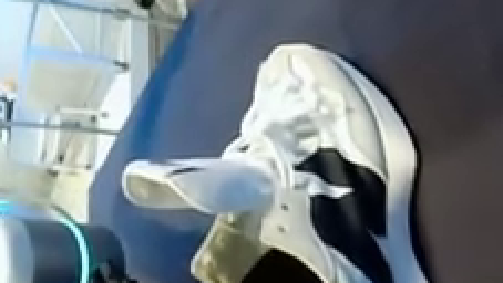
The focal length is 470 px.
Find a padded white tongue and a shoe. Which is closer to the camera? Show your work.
Padded white tongue: pixel (218, 189), depth ≈ 23.9 cm
Shoe: pixel (311, 184), depth ≈ 26.9 cm
Comparison: 23.9 < 26.9
Answer: padded white tongue
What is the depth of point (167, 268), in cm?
66.1
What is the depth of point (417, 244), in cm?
27.9
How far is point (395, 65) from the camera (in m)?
0.30
